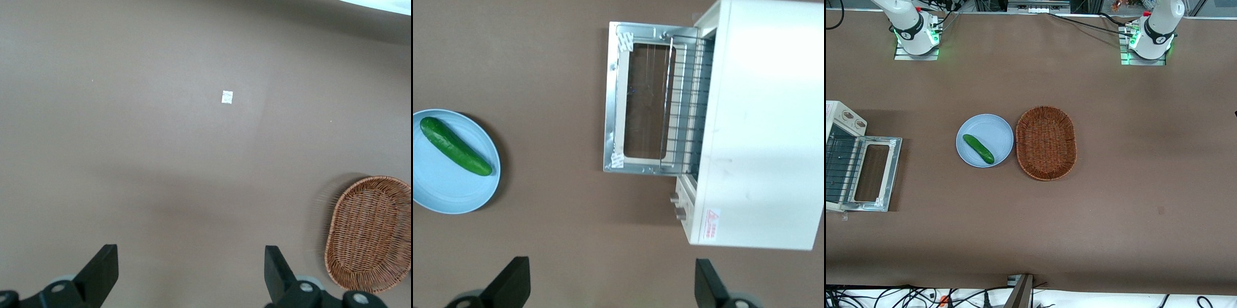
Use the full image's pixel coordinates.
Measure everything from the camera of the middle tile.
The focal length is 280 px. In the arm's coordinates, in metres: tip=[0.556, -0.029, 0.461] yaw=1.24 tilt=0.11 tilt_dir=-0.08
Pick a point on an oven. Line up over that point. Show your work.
Oven: pixel (771, 126)
Going straight down, the gripper lands at: (626, 136)
Offset right in the image ~ 0.211 m
Offset up in the image ~ 0.042 m
Image right, in the arm's axes = (cos(yaw), sin(yaw)) = (cos(1.24), sin(1.24)) = (0.325, 0.946)
Image up, in the arm's axes = (-sin(yaw), cos(yaw)) = (-0.946, 0.325)
Move = offset right * image right + offset up * image up = 0.211 * (0.325, 0.946) + 0.042 * (-0.946, 0.325) = (0.029, 0.213) m
Goal = tip + move = (0.556, -0.029) + (0.029, 0.213) = (0.585, 0.184) m
Length of the move = sqrt(0.029**2 + 0.213**2) = 0.215 m
Already lined up (within 0.02 m)? 0.215 >= 0.02, so no
